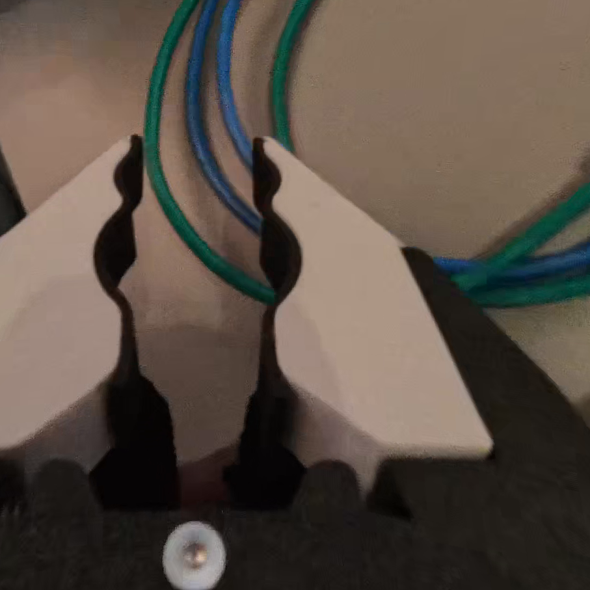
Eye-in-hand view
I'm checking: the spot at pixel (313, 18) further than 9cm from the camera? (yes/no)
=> yes
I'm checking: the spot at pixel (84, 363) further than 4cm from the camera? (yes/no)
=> yes
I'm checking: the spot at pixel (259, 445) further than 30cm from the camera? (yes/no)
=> no
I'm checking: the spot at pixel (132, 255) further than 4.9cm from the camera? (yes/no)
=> yes
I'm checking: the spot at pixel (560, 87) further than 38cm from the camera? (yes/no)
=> no
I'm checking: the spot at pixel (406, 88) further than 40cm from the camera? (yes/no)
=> no
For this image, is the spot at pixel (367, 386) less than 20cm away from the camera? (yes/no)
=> yes
